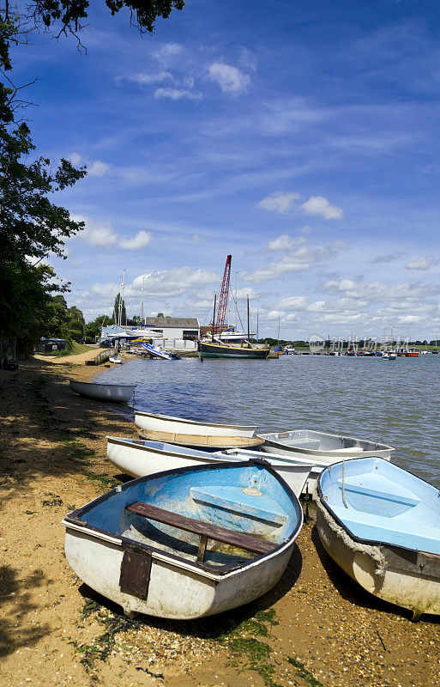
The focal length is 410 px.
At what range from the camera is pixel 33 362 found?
116 ft

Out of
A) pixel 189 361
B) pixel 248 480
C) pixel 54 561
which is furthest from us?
pixel 189 361

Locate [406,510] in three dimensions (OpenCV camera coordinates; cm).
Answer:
(323, 290, 718)

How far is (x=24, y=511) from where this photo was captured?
652cm

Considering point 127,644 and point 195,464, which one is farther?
point 195,464

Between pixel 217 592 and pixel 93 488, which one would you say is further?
pixel 93 488

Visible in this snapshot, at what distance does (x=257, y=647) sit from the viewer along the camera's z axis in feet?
14.7

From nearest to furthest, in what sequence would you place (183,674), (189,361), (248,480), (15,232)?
(183,674), (248,480), (15,232), (189,361)

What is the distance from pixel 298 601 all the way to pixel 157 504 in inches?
91.2

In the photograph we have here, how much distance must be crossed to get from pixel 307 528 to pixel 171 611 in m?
4.63

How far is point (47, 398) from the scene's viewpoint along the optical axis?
58.7ft

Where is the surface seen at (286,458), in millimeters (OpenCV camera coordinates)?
(1537, 2664, 9617)

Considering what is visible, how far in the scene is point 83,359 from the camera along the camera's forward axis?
47.4 m

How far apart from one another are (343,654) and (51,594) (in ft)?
11.1

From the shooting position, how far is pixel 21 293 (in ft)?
45.1

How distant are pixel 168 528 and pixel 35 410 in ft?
34.1

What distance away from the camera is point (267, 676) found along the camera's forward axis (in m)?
4.09

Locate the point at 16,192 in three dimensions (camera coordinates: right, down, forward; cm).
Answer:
(-636, -471, 1293)

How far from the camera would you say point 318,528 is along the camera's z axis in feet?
22.1

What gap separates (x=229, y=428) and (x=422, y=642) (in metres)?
7.20

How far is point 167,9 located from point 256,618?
12.6m

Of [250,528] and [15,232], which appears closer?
[250,528]

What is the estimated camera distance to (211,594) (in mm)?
3980
